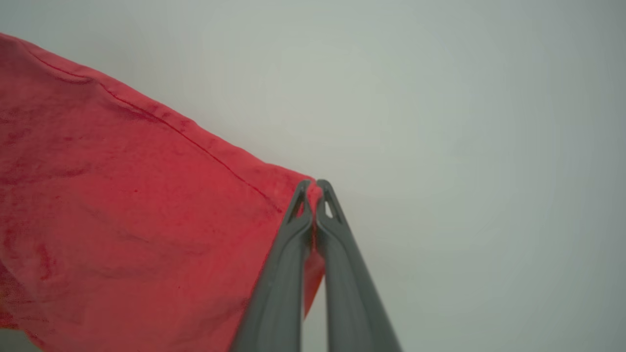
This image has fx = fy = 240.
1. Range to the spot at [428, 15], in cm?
The spot at [428, 15] sits about 18.0 cm away.
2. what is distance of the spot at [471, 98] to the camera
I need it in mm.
Close to 178 mm.
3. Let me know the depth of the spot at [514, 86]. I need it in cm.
17.5 cm or so.
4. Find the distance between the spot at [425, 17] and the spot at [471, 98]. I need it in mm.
Just about 71 mm.
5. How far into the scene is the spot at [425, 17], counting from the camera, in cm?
18.0 cm from the camera.
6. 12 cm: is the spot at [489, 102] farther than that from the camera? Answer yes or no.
yes
